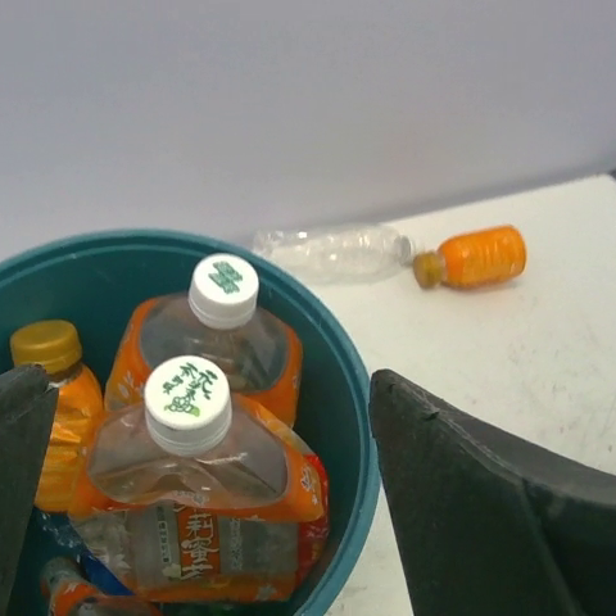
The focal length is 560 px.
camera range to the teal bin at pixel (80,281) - 34.0 cm
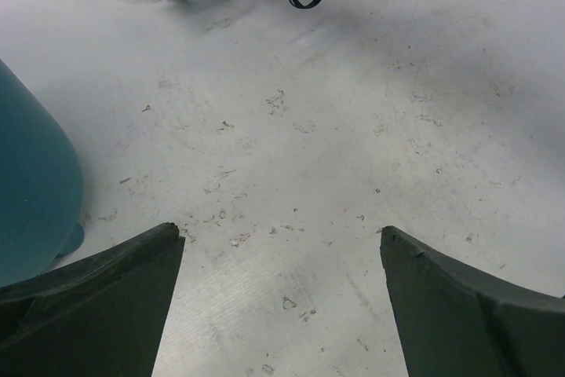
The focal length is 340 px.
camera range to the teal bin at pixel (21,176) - 23.5 cm
